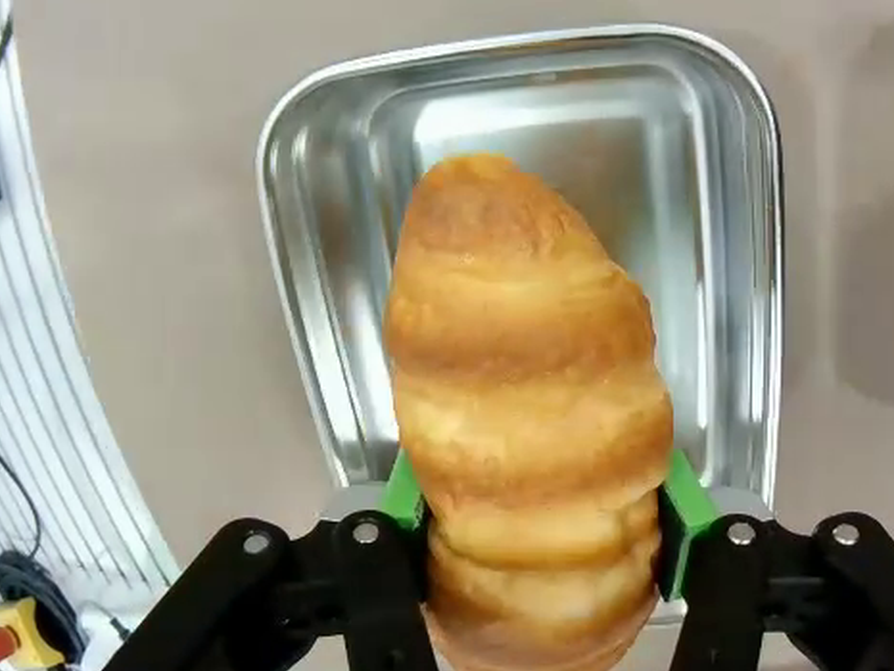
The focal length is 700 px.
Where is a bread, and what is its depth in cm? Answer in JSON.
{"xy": [532, 407], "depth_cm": 10.2}
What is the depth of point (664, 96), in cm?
19.8
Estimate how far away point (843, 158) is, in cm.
20.5
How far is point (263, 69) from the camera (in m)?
0.216
